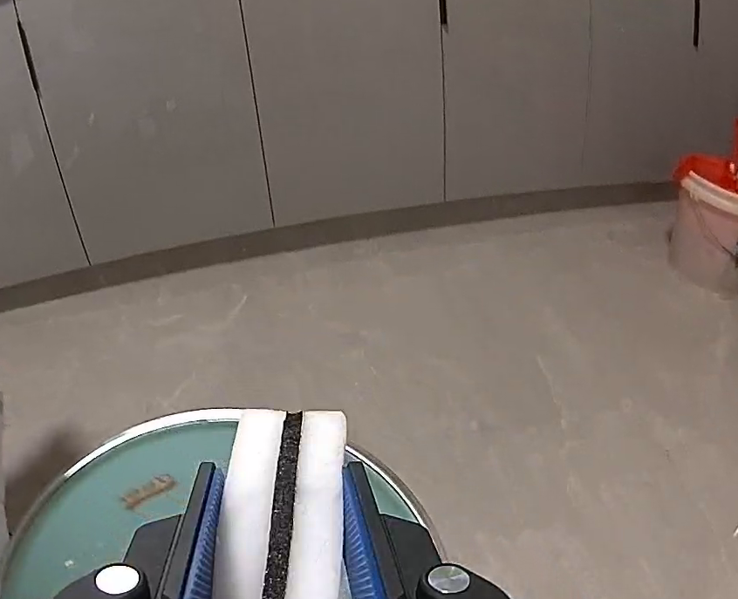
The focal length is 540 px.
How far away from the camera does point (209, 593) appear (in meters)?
0.086

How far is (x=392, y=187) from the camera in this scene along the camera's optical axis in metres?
1.207

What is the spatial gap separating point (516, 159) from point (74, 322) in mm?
1095

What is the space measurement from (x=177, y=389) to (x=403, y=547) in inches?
34.43

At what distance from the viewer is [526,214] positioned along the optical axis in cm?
135.6

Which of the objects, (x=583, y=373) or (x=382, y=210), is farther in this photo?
(x=382, y=210)

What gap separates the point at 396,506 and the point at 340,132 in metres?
0.984

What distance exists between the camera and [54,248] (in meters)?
1.038

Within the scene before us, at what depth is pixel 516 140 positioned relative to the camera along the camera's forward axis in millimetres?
1227

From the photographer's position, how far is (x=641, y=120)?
4.215 feet

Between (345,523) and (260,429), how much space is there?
31 millimetres

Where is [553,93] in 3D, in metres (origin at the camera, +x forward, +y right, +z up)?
(1.179, 0.456, 0.493)

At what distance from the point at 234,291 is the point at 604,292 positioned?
2.624 feet

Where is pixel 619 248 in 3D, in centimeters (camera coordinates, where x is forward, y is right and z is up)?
(125.0, 63.4, 13.5)

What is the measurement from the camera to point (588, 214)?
4.550 feet

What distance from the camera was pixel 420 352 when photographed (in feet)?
3.135

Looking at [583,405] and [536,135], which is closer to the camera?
[583,405]

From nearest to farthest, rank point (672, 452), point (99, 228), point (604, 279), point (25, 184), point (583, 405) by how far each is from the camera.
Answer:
point (672, 452) → point (583, 405) → point (25, 184) → point (99, 228) → point (604, 279)

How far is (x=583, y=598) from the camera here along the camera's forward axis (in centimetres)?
56.7

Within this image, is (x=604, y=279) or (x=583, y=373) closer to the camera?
(x=583, y=373)

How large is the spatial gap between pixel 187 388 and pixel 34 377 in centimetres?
34.3

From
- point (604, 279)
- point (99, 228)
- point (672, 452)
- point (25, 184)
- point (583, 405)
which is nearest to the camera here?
point (672, 452)

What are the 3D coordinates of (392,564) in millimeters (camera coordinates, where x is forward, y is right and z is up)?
(83, 5, -44)
